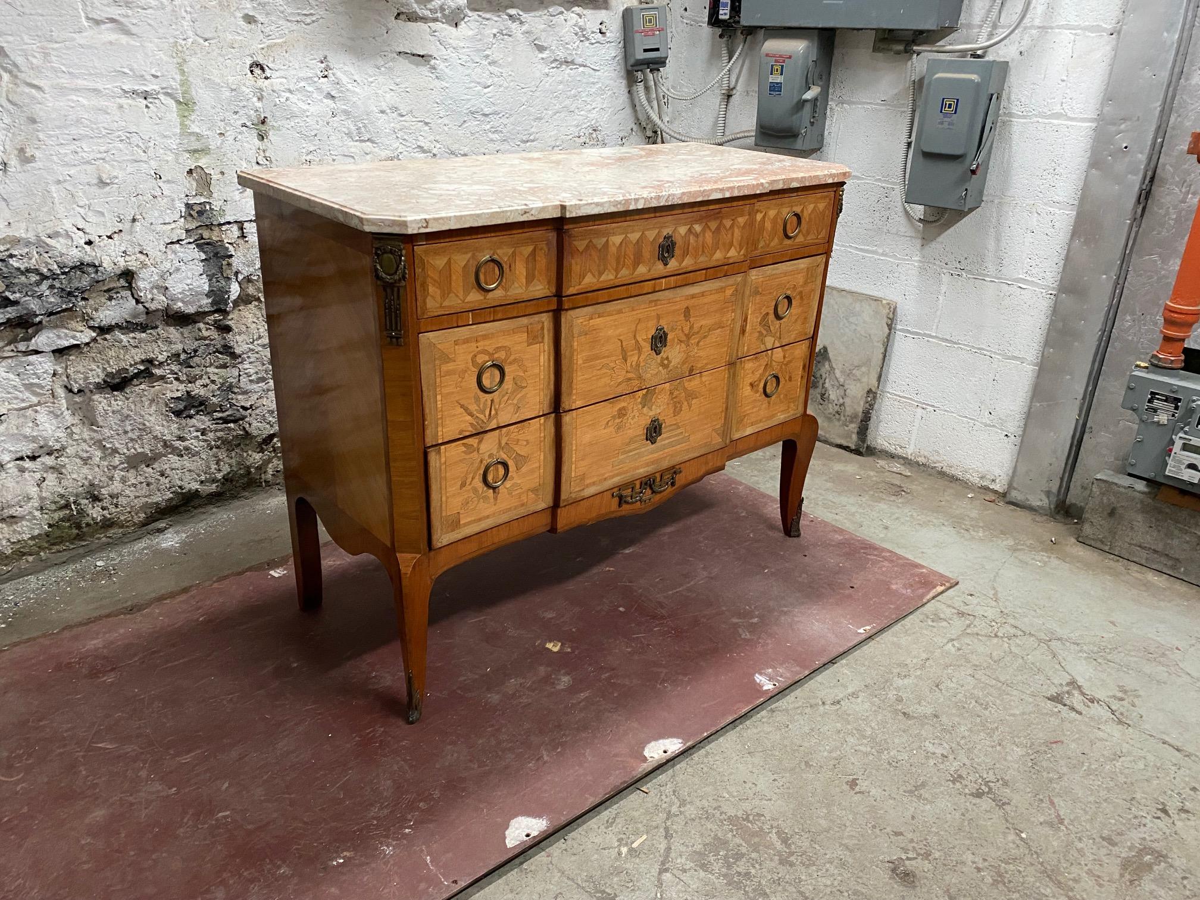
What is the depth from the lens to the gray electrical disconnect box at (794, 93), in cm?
292.4
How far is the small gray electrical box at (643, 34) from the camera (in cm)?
308.0
